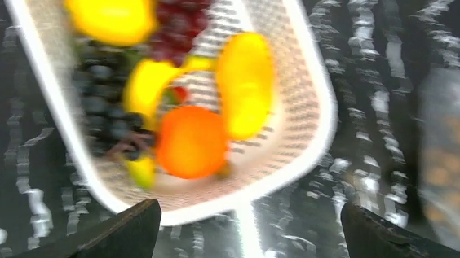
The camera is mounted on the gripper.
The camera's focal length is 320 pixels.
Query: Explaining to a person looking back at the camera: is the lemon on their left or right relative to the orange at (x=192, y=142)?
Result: right
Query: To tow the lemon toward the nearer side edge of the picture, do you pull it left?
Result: yes
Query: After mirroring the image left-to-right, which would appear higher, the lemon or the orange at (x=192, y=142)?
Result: the lemon
